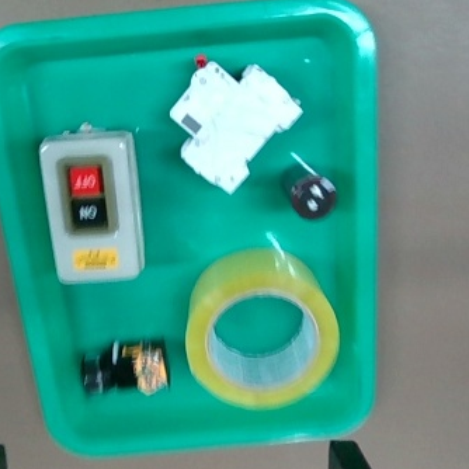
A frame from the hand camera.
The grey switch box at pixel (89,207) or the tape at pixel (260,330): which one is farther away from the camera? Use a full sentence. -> Of the grey switch box at pixel (89,207) and the tape at pixel (260,330), the one farther from the camera is the tape.
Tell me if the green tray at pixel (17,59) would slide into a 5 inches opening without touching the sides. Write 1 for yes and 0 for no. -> 0
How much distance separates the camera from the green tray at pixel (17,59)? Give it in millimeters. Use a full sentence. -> From the viewpoint of this photo, the green tray at pixel (17,59) is 360 millimeters away.
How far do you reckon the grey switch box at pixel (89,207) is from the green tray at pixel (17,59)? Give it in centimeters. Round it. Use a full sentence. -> Measured point to point, the grey switch box at pixel (89,207) and the green tray at pixel (17,59) are 11 centimeters apart.
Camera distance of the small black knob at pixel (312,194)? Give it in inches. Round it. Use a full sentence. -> The camera sees the small black knob at pixel (312,194) at a depth of 14 inches.
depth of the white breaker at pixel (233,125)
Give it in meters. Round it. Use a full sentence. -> The camera sees the white breaker at pixel (233,125) at a depth of 0.36 meters.
